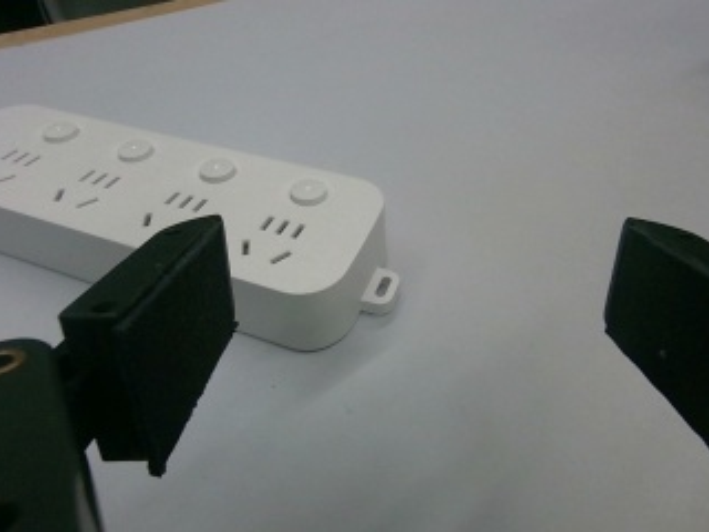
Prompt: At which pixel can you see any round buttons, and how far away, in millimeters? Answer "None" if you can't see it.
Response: [216, 169], 203 millimetres

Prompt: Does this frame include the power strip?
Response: Yes.

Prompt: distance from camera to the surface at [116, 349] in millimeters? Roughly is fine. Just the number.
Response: 69

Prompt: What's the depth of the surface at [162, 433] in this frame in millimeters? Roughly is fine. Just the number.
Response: 76

